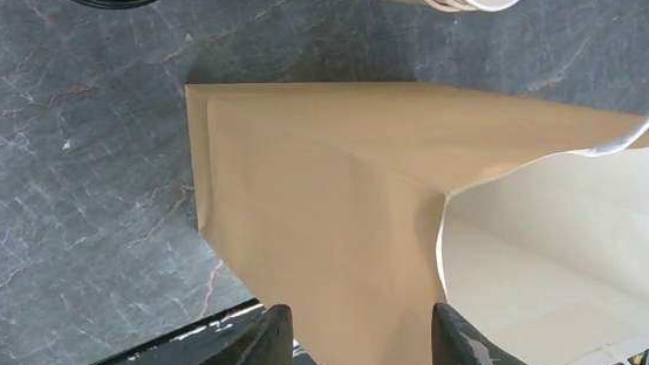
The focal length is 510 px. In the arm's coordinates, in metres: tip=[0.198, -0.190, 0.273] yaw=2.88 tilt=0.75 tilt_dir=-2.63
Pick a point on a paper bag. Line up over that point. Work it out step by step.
Paper bag: at (397, 197)
Where the gripper would land: (151, 160)
Error right in the image ≈ 0.027 m
Error up in the image ≈ 0.027 m (as if seen from straight overhead; perspective puts the point's pixel below the landing spot)
Image right, in the arm's axes = (cos(yaw), sin(yaw)) = (cos(2.88), sin(2.88)) = (-0.966, 0.259)
Image up, in the arm's axes = (-sin(yaw), cos(yaw)) = (-0.259, -0.966)
Move = error right · image right + error up · image up = 0.027 · (-0.966, 0.259) + 0.027 · (-0.259, -0.966) = (-0.033, -0.019) m
Goal = tip + move = (0.198, -0.190) + (-0.033, -0.019) = (0.165, -0.209) m
Length of the move = √((-0.033)² + (-0.019)²) = 0.038 m
Lined up to begin with (within 0.02 m)? 0.038 ≥ 0.02, so no
